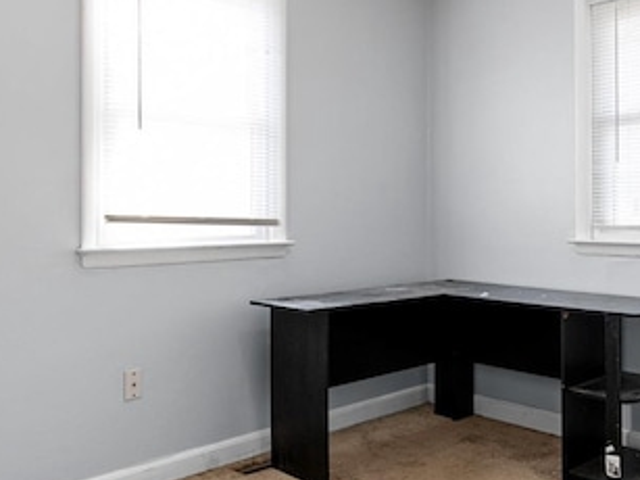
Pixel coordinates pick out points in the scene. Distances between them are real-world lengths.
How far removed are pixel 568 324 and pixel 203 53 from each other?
1.91 m

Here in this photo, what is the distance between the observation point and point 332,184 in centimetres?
370

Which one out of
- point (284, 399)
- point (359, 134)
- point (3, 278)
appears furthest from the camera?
point (359, 134)

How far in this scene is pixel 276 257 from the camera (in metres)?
3.47

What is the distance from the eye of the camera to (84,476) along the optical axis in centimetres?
288

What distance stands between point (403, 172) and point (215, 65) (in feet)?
4.23

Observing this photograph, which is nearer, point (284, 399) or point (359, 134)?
point (284, 399)

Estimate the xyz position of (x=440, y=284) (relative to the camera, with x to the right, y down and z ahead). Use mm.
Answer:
(651, 236, 3888)

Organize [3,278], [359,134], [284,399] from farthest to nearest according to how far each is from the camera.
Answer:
[359,134] → [284,399] → [3,278]

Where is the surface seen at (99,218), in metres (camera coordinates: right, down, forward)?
(-0.84, -0.09, 2.91)

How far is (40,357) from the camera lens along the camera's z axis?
2.76m

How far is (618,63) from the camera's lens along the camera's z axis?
10.8 feet

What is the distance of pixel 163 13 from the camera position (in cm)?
306

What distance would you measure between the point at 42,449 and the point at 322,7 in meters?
2.32

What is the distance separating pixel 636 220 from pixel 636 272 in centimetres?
24

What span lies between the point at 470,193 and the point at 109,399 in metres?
2.12

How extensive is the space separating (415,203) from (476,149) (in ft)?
1.54

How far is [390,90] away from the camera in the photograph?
13.0 feet

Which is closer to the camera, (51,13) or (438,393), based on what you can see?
(51,13)

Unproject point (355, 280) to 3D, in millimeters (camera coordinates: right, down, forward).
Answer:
(192, 208, 3826)

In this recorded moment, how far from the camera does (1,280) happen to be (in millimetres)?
2653

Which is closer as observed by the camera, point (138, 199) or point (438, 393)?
point (138, 199)

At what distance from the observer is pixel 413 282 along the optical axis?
4068 millimetres
